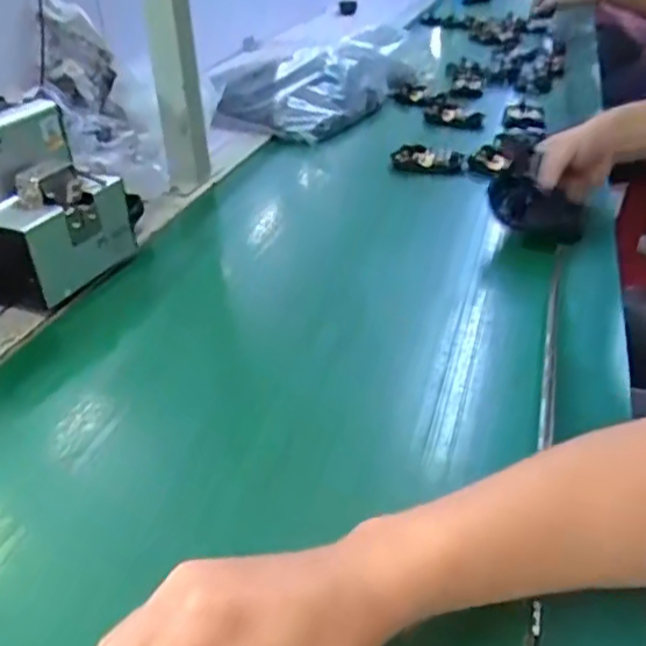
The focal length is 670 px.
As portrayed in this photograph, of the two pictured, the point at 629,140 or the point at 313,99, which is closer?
the point at 629,140

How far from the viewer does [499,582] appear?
303 mm

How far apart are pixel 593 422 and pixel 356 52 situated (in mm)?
749

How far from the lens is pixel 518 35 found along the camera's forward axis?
1.619 m

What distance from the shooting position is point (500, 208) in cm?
66.3

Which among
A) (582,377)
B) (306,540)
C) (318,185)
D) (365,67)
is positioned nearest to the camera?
(582,377)

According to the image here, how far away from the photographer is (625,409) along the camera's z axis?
579 millimetres

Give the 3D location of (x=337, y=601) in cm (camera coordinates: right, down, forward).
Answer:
(0.6, 10.8, 25.9)

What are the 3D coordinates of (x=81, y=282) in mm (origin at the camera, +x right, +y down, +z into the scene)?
(-213, -35, 592)

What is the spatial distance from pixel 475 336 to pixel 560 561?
24.5 centimetres

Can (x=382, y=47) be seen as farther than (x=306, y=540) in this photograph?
Yes

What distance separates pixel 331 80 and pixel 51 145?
528mm

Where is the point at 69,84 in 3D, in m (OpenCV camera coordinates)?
(-0.343, -0.323, 0.904)

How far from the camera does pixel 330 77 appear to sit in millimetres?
1027

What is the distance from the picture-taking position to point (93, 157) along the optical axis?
2.576 ft

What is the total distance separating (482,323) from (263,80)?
0.702 meters

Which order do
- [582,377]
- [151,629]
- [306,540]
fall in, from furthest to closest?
[306,540], [582,377], [151,629]

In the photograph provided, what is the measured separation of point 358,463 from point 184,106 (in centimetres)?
54.6

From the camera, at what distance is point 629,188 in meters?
1.892

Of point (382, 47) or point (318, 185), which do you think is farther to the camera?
point (382, 47)

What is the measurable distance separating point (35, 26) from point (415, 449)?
2.542 feet

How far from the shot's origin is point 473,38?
1.628 m

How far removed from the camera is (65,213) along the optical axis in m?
0.579
